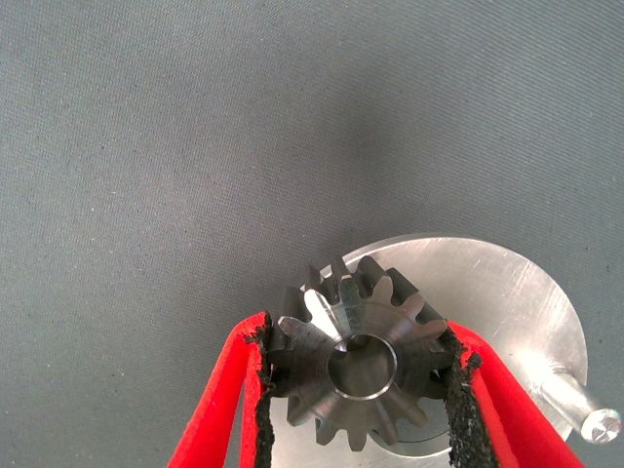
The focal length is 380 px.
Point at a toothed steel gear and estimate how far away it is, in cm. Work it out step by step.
Pixel: (356, 351)
Opposite edges: (274, 367), (436, 339)
Apparent size = √((436 - 274)² + (367 - 339)²) = 164 px
Physical size ≈ 3.6 cm
Distance from the camera = focal length · physical size / apparent size = 380 · 3.6 / 164 = 8.3 cm
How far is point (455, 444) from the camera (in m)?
0.077
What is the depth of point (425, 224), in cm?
13.6
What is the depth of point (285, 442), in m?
0.142
